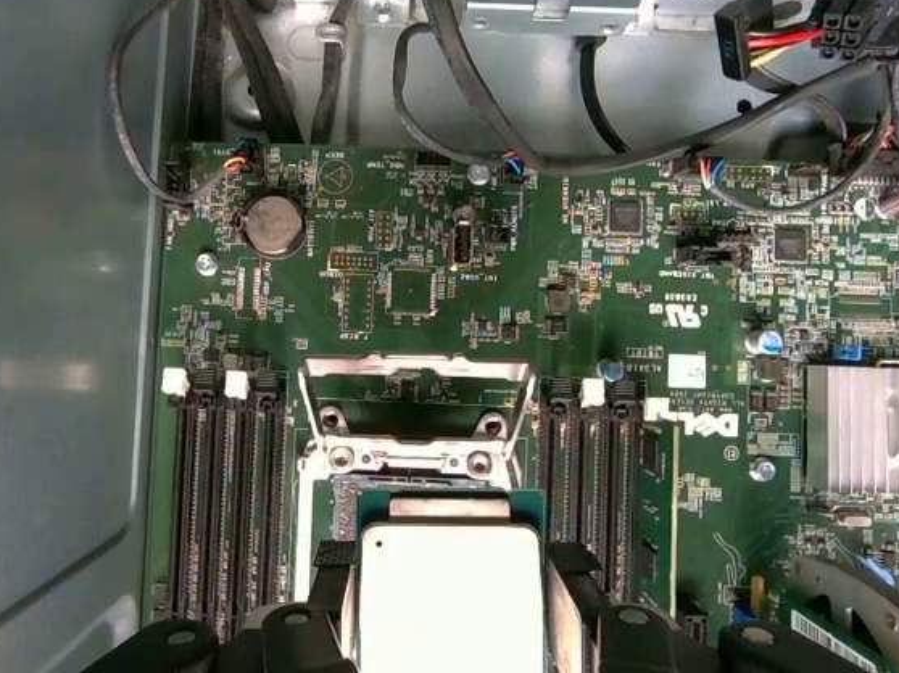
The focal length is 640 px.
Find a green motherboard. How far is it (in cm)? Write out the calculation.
Location: (664, 319)
Endpoints: (156, 389), (805, 397)
Span in pixels = √((805 - 156)² + (397 - 389)²) = 649 px
Real span ≈ 22.0 cm
Depth = focal length × real span / span in pixels = 640 × 22.0 / 649 = 21.7 cm
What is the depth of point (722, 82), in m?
0.241
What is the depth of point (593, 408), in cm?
20.7
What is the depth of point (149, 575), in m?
0.218
